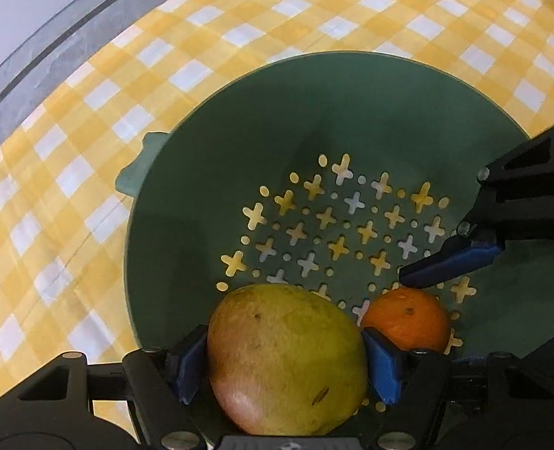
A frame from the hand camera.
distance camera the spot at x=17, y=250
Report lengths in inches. 9.4
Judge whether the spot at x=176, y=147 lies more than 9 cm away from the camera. yes
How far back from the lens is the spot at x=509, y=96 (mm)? 250
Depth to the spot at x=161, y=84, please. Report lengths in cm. 28.3
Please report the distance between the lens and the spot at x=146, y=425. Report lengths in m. 0.063
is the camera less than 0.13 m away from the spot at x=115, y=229 no
